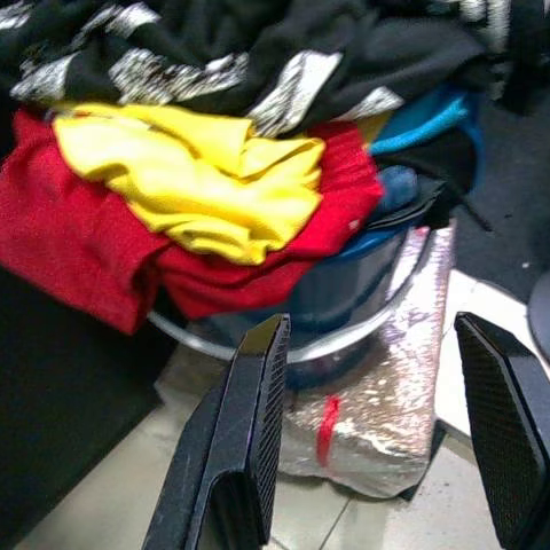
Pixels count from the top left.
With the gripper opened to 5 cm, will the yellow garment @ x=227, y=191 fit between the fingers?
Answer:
No
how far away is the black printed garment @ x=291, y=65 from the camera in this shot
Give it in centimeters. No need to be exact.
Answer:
28 cm
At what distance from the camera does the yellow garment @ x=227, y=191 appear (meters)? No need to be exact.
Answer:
0.27 m
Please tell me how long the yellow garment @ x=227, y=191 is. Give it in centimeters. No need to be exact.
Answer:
16 cm
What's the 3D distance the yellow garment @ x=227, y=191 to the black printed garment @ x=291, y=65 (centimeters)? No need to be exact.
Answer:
9 cm
